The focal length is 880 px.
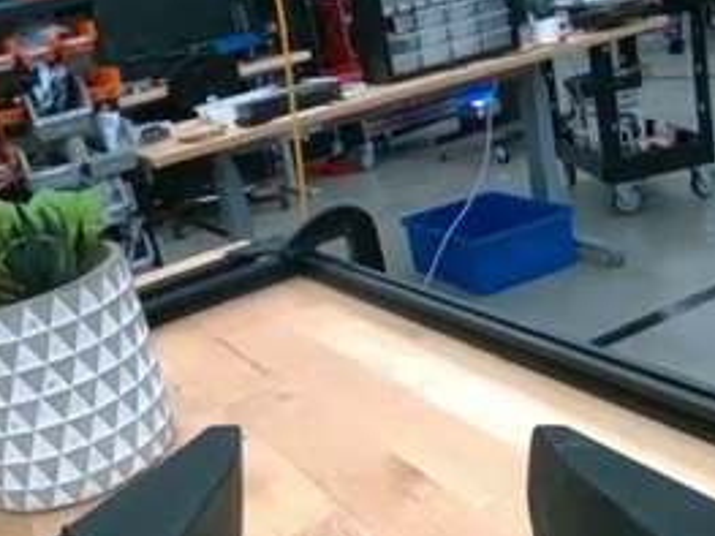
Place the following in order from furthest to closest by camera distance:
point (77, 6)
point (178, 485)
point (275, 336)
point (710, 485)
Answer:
point (77, 6), point (275, 336), point (710, 485), point (178, 485)

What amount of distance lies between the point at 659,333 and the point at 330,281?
1.774 m

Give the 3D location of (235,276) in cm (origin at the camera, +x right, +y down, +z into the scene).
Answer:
(-11.1, 0.8, 78.5)

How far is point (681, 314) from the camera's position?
7.931 ft

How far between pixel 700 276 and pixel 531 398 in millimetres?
2307

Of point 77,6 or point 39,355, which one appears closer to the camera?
point 39,355

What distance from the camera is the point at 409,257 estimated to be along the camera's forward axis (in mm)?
3115

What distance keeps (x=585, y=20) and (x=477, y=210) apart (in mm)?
699

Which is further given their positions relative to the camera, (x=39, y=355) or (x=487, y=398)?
(x=487, y=398)

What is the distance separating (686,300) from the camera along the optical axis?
2.486 meters

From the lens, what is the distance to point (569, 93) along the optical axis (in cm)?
341.7

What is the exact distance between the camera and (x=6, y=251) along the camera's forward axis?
1.525ft

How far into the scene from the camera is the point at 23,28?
206.9 cm

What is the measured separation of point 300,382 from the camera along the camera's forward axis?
58.4cm

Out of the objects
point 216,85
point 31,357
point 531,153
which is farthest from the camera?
point 216,85

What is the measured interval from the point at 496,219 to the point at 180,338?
2455 millimetres

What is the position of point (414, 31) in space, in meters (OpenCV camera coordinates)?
(0.158, -0.680, 2.587)

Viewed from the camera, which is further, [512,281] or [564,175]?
[564,175]

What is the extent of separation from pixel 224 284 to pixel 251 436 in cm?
27.5

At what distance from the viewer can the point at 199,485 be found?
84 mm

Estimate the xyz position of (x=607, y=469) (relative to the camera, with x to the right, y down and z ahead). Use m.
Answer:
(0.025, 0.021, 0.091)

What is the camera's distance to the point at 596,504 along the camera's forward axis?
0.086 meters

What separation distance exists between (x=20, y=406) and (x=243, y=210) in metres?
2.151
